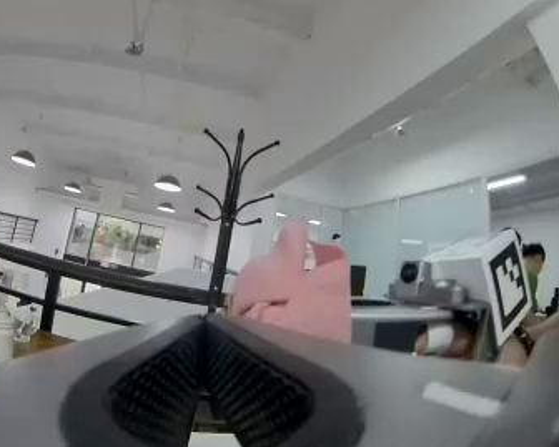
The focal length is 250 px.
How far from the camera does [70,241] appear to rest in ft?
18.678

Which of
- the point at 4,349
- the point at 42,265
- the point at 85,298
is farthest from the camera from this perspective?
the point at 85,298

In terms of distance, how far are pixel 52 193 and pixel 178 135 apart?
4562 millimetres

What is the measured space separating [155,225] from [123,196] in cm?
127.1

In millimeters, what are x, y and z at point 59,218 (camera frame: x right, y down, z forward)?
(-6267, 16, 5415)

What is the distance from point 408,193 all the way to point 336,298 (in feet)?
12.250

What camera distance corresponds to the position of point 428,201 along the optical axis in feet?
10.454

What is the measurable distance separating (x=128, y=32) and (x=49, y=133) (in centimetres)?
374.0

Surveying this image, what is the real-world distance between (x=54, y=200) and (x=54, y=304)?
700.6 cm

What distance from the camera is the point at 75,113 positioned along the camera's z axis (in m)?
3.497

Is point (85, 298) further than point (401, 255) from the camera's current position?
No

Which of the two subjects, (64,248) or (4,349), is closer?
(4,349)

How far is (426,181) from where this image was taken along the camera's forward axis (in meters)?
3.204

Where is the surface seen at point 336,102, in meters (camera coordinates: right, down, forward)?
(0.471, -0.896, 1.835)

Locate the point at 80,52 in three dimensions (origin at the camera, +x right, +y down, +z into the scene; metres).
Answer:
(-2.691, -2.498, 2.317)

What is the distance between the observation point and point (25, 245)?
4726mm

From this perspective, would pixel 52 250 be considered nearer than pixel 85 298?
No

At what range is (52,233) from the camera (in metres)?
5.316

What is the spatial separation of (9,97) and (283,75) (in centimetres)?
517.4

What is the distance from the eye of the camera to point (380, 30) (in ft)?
4.621

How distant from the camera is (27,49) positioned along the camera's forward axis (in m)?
1.924

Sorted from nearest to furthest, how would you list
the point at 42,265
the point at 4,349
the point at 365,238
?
the point at 4,349 < the point at 42,265 < the point at 365,238

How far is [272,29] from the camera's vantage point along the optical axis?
7.419 ft
